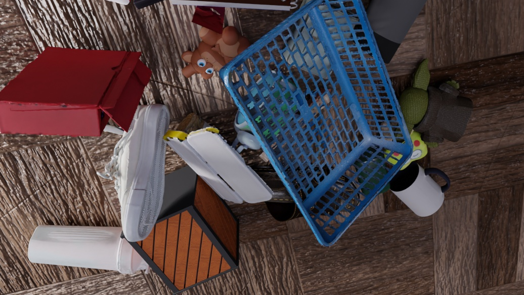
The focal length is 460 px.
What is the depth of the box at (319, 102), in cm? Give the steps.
Edge pixels: (262, 160), (327, 95)
True size across the view ~ 17.5 cm
Size in pixels = sqrt((327 - 262)**2 + (160 - 95)**2) = 92 px
Depth = focal length * true size / size in pixels = 460 * 17.5 / 92 = 87.5 cm
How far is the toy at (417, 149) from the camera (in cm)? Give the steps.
Edge pixels: (387, 161), (420, 136)
True size across the view ~ 8.5 cm
Size in pixels = sqrt((420 - 387)**2 + (161 - 136)**2) = 41 px
Depth = focal length * true size / size in pixels = 460 * 8.5 / 41 = 95.4 cm
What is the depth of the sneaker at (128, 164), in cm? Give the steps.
Edge pixels: (141, 106), (131, 242)
True size across the view ~ 23.4 cm
Size in pixels = sqrt((141 - 131)**2 + (242 - 106)**2) = 136 px
Depth = focal length * true size / size in pixels = 460 * 23.4 / 136 = 79.1 cm
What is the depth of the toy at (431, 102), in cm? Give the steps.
Edge pixels: (404, 90), (463, 135)
True size across the view ~ 14.3 cm
Size in pixels = sqrt((463 - 404)**2 + (135 - 90)**2) = 74 px
Depth = focal length * true size / size in pixels = 460 * 14.3 / 74 = 88.9 cm
